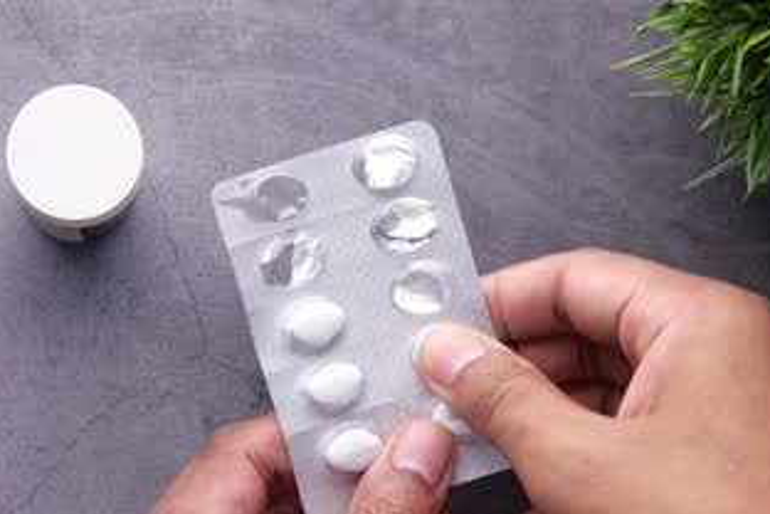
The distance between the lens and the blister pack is 45.4 centimetres.
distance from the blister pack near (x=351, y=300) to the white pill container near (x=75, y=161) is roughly 7.8 centimetres
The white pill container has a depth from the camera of 45.6 centimetres.
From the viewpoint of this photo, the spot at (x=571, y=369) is 47.0 centimetres away.
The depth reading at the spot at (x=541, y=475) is 41.9 centimetres.
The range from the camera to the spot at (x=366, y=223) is 45.3 centimetres.
